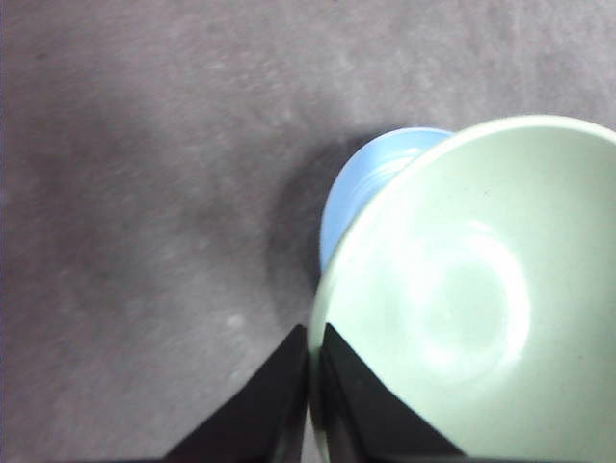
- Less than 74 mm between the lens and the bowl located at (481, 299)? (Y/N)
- N
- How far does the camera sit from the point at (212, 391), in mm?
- Around 252 mm
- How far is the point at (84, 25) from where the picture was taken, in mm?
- Around 282 mm
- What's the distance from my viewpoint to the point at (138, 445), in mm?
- Around 231 mm
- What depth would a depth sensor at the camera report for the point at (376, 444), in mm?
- Around 69 mm
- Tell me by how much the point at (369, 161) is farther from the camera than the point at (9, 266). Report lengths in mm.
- Around 76 mm
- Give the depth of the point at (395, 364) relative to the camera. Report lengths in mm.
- Around 155 mm
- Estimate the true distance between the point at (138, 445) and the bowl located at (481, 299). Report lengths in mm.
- Around 189 mm
